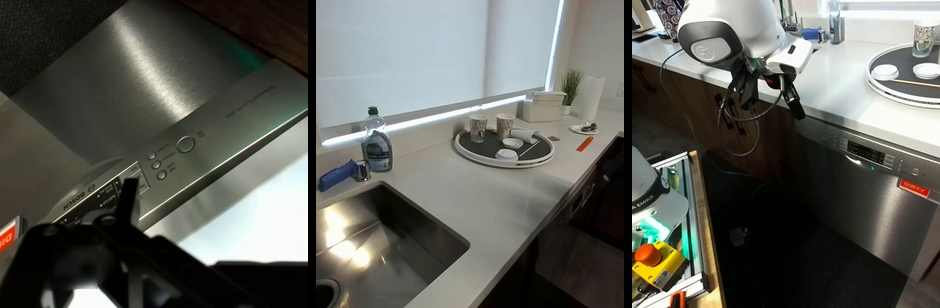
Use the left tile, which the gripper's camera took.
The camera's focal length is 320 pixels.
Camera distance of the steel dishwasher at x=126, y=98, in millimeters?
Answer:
541 millimeters
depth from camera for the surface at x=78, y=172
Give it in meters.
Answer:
0.481 meters
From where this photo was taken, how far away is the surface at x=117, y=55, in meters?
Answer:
0.691 meters
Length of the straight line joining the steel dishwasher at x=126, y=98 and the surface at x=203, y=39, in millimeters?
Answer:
156 millimeters
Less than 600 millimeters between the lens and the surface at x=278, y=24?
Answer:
Yes
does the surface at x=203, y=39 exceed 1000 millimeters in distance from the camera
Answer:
No
